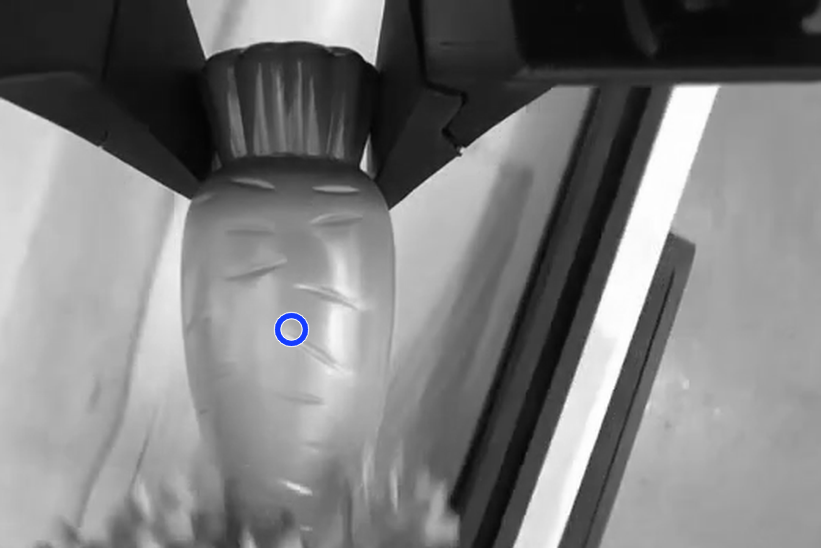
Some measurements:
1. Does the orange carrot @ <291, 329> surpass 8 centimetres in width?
No
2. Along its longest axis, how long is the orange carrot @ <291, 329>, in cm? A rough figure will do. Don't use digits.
Eight centimetres
